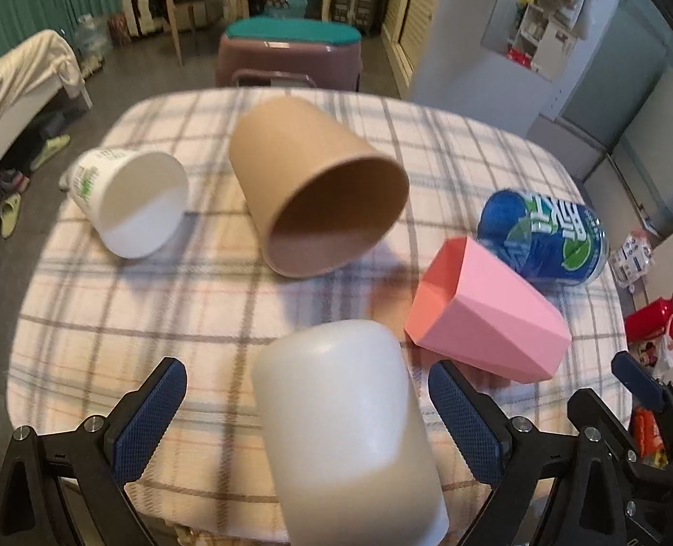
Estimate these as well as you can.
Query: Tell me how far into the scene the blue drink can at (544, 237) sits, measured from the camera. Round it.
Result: 6 inches
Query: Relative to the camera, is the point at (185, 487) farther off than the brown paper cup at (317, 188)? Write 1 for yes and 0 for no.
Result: 0
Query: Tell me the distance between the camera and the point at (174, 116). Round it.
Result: 10 inches
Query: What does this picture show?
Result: It shows a gripper's view of a cloth-covered table in a room, with cups, other containers and a blue drink can lying on it.
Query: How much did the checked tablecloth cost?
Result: The photo doesn't show what the tablecloth cost.
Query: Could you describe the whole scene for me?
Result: A table covered with a checked cloth holds several containers lying on their sides, including a brown one, a pink faceted one, a small white printed cup and a blue can, along with a larger whitish container nearest the camera. Dark gripper fingers with blue pads reach in from the bottom of the view. Behind the table are a stool with a teal top, a grey floor and part of what looks like a bed on the left.
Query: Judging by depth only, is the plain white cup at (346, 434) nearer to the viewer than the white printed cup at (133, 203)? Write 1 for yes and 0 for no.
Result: 1
